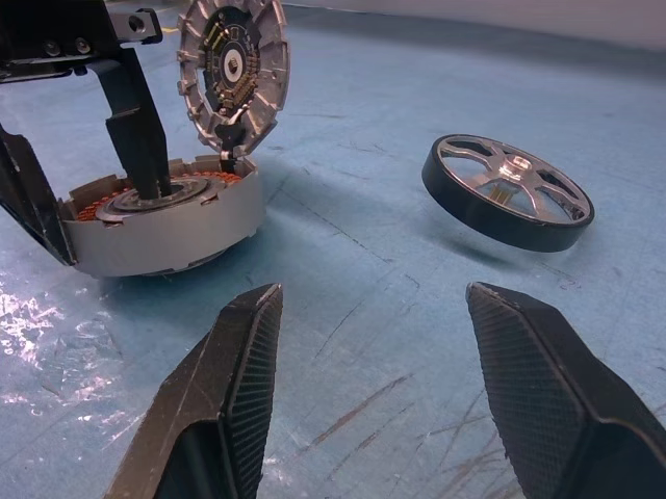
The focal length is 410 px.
- What's the depth of the spoked rotor at <507, 192> in this frame?
- Around 19.5 centimeters.
- Please tell me the depth of the motor housing at <156, 222> as seen from the camera.
- The depth is 16.1 centimeters.
- Q: distance between the motor housing at <156, 222> and the spot at pixel <228, 96>?
- Just about 8.0 centimeters.
